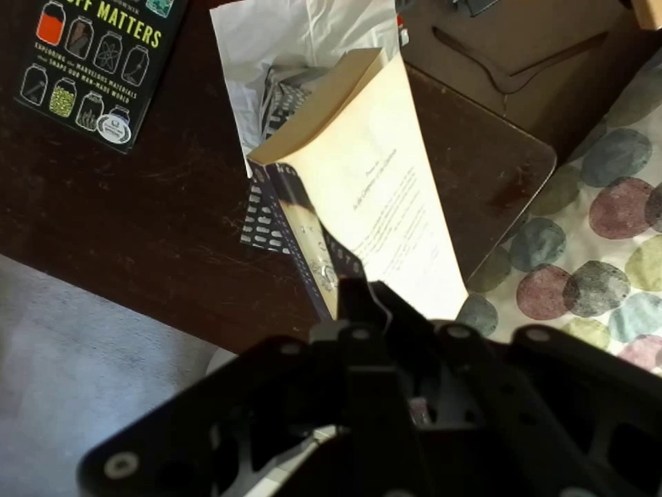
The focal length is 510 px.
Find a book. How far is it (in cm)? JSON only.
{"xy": [102, 40], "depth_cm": 58.0}
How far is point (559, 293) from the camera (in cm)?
122.3
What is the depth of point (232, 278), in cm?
73.3
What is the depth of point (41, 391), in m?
2.021
